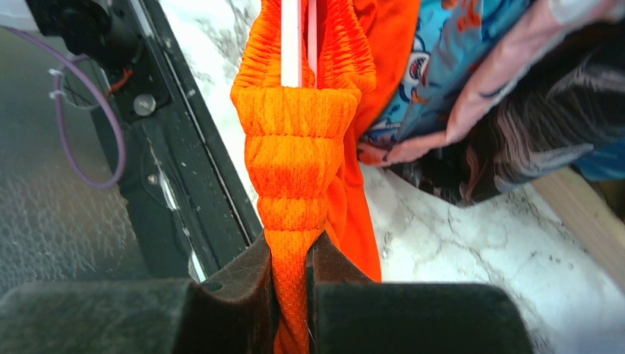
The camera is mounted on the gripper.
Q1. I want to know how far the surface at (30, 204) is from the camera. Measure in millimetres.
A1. 433

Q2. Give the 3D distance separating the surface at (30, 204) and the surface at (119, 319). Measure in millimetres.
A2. 539

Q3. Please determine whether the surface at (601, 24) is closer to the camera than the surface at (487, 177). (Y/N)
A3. Y

